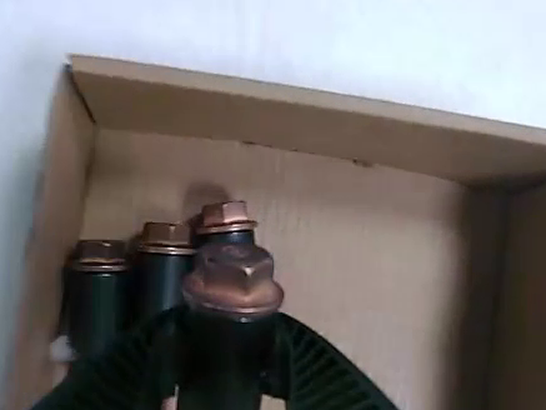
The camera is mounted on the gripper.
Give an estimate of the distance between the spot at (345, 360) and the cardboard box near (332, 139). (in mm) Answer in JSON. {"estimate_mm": 80}
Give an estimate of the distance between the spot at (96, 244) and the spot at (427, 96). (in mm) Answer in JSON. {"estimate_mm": 126}
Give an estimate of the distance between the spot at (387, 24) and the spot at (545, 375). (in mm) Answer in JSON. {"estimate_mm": 127}
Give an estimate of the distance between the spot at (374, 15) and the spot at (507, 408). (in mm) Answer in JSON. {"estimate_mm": 140}
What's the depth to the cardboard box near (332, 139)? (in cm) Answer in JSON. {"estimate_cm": 17.2}
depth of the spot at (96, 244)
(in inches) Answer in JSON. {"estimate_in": 6.5}
